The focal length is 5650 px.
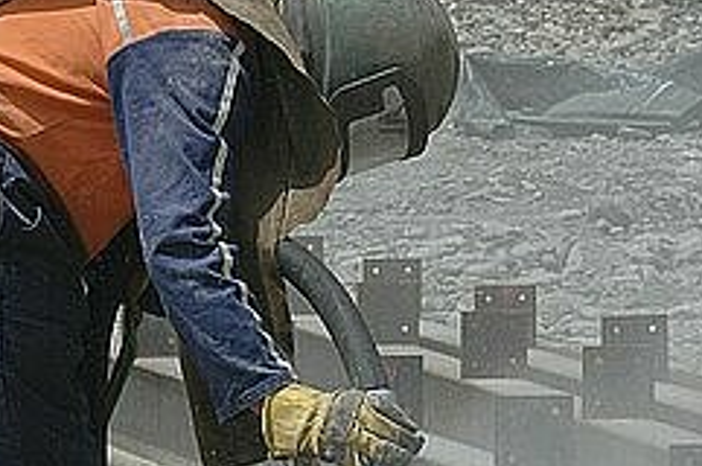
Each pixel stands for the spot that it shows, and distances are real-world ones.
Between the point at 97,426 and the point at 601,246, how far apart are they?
13676 millimetres

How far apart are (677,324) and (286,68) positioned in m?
11.3

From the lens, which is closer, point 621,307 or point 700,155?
point 621,307

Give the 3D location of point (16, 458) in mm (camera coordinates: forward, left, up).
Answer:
(9039, 536, -361)

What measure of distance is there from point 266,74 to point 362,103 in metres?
0.20

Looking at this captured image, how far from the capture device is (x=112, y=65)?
837cm

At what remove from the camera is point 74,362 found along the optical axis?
9127 mm

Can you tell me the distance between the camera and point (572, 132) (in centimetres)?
3039

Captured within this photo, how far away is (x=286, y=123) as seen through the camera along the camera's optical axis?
856 cm

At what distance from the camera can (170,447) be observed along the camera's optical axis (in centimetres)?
1727

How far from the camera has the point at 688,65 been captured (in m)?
31.7

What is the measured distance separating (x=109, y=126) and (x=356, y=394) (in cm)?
98

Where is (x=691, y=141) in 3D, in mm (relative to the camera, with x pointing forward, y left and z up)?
(29657, -1790, 482)

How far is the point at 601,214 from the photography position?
24.1 metres

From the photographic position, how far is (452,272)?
22.5m

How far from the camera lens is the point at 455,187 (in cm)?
2710

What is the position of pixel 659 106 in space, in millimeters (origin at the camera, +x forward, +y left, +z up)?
(30305, -1657, 680)

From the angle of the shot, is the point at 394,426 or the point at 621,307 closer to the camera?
the point at 394,426

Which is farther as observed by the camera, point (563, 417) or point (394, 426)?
point (563, 417)

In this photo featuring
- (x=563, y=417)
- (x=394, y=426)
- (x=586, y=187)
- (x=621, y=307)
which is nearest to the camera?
(x=394, y=426)

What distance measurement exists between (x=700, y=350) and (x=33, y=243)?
10.2 meters

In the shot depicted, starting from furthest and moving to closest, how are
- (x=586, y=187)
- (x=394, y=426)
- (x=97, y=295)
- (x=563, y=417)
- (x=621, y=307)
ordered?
(x=586, y=187) > (x=621, y=307) > (x=563, y=417) > (x=97, y=295) > (x=394, y=426)

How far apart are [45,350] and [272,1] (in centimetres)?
78
